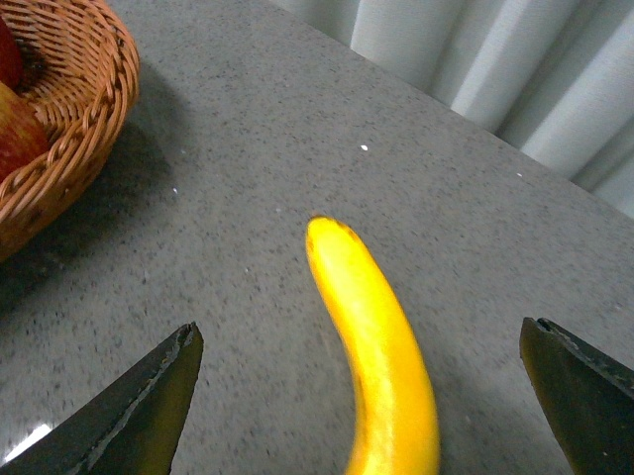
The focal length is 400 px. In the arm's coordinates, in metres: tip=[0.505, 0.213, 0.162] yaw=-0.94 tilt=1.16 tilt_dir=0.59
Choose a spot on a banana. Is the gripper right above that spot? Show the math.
Banana: at (397, 435)
Going straight down, the gripper lands at: (302, 430)
Error right in the image ≈ 0.039 m
Error up in the image ≈ -0.008 m
Image right, in the arm's axes = (cos(yaw), sin(yaw)) = (cos(-0.94), sin(-0.94)) = (0.590, -0.808)
Image up, in the arm's axes = (-sin(yaw), cos(yaw)) = (0.808, 0.590)
Move = error right · image right + error up · image up = 0.039 · (0.590, -0.808) + (-0.008) · (0.808, 0.590) = (0.017, -0.036) m
Target = tip + move = (0.505, 0.213) + (0.017, -0.036) = (0.522, 0.177) m
Distance to move = √(0.017² + (-0.036)²) = 0.040 m
Lined up (within 0.02 m)? 0.040 ≥ 0.02, so no
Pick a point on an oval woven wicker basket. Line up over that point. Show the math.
Oval woven wicker basket: at (80, 84)
Going straight down, the gripper lands at: (302, 430)
Error right in the image ≈ -0.183 m
Error up in the image ≈ 0.234 m
Image right, in the arm's axes = (cos(yaw), sin(yaw)) = (cos(-0.94), sin(-0.94)) = (0.590, -0.808)
Image up, in the arm's axes = (-sin(yaw), cos(yaw)) = (0.808, 0.590)
Move = error right · image right + error up · image up = -0.183 · (0.590, -0.808) + 0.234 · (0.808, 0.590) = (0.081, 0.286) m
Target = tip + move = (0.505, 0.213) + (0.081, 0.286) = (0.586, 0.499) m
Distance to move = √(0.081² + 0.286²) = 0.297 m
Lined up to begin with (within 0.02 m)? 0.297 ≥ 0.02, so no
